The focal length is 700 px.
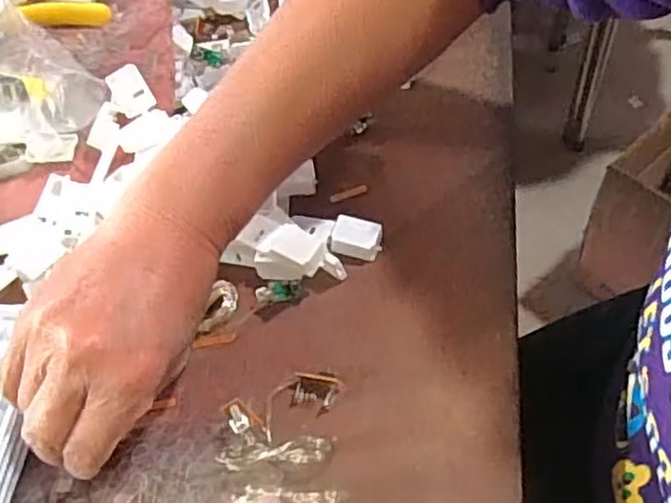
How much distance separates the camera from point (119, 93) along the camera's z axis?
1.362ft

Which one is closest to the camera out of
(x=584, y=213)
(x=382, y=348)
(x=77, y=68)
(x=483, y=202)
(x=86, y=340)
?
(x=86, y=340)

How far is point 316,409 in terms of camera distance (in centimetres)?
33.6

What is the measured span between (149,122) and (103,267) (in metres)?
0.142

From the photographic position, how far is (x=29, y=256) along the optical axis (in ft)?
1.315

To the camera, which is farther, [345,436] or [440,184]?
[440,184]

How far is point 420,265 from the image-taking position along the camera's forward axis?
37.2cm

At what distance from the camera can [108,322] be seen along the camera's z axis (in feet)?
0.941

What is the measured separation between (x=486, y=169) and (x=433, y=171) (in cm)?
3.1

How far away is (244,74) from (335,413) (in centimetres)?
16.5

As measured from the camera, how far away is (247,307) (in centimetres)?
37.1

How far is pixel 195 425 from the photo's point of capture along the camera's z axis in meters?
0.340

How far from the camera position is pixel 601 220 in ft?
3.157

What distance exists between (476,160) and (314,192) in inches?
3.84

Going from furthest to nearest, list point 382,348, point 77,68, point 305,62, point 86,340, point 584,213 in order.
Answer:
1. point 584,213
2. point 77,68
3. point 382,348
4. point 305,62
5. point 86,340

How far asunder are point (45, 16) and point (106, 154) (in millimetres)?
126

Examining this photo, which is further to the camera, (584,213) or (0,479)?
(584,213)

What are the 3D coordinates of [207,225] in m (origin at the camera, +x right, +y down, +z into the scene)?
(-0.058, -0.012, 0.318)

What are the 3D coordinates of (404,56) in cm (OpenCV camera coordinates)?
(3.2, -9.2, 32.5)

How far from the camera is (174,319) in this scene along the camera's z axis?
30.1cm

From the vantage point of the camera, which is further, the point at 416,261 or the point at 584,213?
the point at 584,213

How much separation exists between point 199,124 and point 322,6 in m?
0.078

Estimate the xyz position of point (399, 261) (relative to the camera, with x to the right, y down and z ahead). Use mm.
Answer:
(35, 5, 374)
